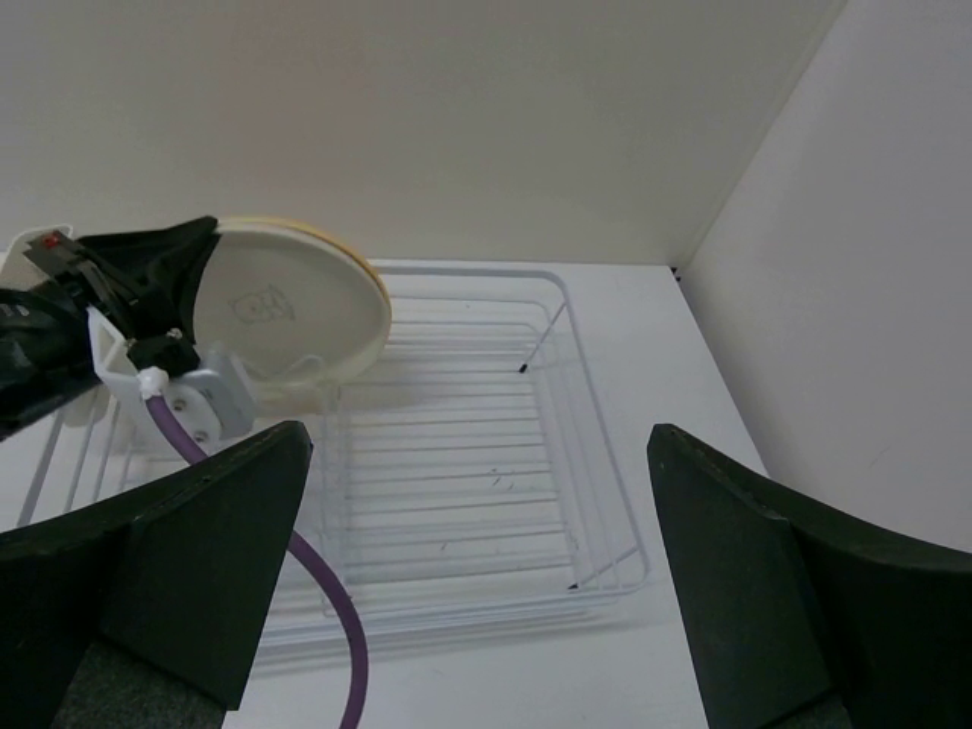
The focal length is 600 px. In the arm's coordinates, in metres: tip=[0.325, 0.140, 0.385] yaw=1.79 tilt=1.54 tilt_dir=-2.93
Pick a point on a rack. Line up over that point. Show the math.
Rack: at (467, 500)
Where the gripper would land: (417, 696)
Offset right in the picture ≈ 0.031 m
Offset up in the picture ≈ 0.160 m
Picture right, in the arm's axes = (cos(yaw), sin(yaw)) = (cos(1.79), sin(1.79)) = (-0.217, 0.976)
Picture up, in the arm's axes = (-sin(yaw), cos(yaw)) = (-0.976, -0.217)
Move = offset right × picture right + offset up × picture up = 0.031 × (-0.217, 0.976) + 0.160 × (-0.976, -0.217) = (-0.163, -0.004) m
Target = tip + move = (0.325, 0.140) + (-0.163, -0.004) = (0.162, 0.136) m
Distance to move = √((-0.163)² + (-0.004)²) = 0.163 m
Lined up already (within 0.02 m)? 0.163 ≥ 0.02, so no
